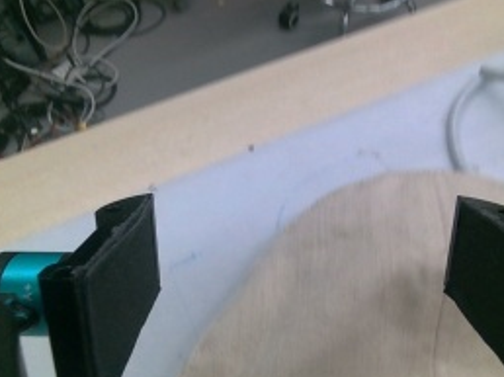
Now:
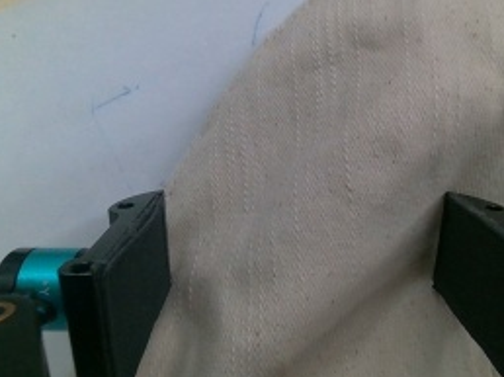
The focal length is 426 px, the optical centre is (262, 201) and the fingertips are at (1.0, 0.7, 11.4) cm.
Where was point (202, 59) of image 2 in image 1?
[242, 235]
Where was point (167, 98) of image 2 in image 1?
[219, 261]
